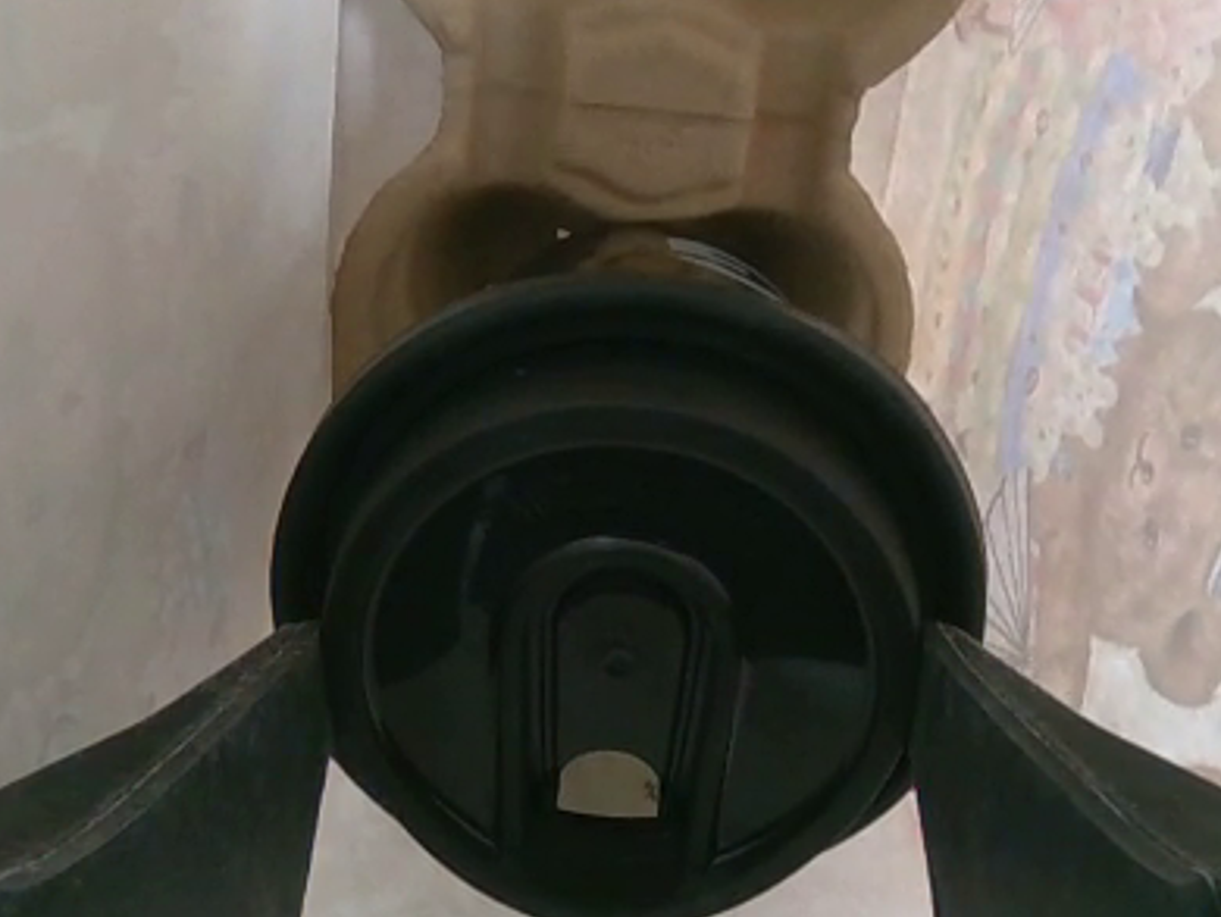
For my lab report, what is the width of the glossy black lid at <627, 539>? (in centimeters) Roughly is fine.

8

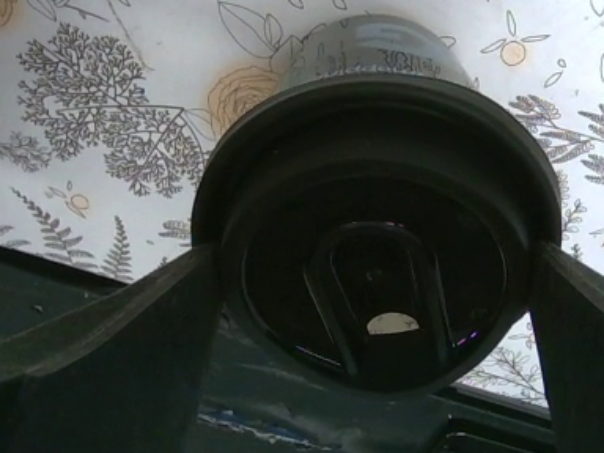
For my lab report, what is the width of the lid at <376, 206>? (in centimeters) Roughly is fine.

8

